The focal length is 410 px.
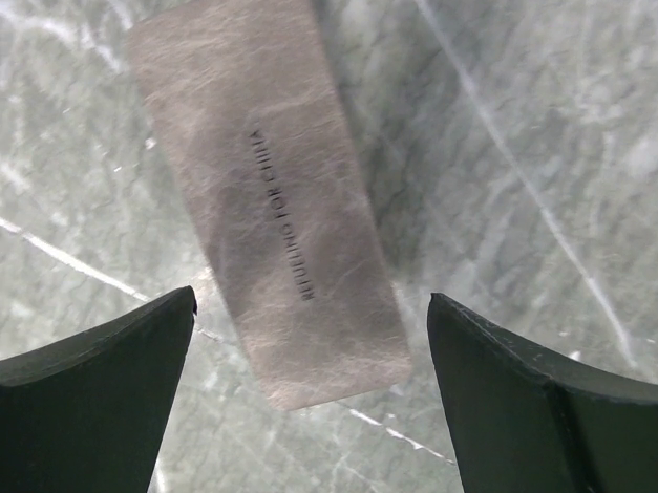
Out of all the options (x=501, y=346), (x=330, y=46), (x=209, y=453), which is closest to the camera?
(x=501, y=346)

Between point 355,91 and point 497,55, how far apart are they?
6.0 cm

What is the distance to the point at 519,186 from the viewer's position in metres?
0.183

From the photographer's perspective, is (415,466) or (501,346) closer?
(501,346)

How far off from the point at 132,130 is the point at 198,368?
118 mm

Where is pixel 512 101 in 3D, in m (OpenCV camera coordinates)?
(0.078, -0.061, 0.173)

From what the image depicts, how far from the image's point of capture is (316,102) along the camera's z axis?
14.2 cm

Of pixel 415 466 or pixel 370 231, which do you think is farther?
pixel 415 466

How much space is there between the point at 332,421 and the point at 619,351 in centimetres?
15.0

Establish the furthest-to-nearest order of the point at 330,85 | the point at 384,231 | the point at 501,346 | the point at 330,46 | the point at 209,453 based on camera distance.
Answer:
the point at 209,453
the point at 384,231
the point at 330,46
the point at 330,85
the point at 501,346

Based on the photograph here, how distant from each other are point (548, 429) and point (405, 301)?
0.428ft

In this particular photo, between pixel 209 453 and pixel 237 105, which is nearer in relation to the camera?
pixel 237 105

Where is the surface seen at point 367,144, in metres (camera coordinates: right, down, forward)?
(0.017, -0.044, 0.178)

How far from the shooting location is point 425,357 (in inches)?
8.11

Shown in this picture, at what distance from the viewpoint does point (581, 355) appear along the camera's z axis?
20.5cm

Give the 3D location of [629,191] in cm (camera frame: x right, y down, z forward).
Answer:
(13.5, -2.5, 18.3)

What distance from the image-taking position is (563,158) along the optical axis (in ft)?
0.590

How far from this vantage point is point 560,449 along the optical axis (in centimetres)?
6.4

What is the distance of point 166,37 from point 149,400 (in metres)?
0.115

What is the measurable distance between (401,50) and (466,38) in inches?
1.05

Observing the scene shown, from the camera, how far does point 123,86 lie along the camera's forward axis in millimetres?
172

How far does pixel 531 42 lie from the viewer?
16.7cm

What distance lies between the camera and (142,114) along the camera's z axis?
0.175m
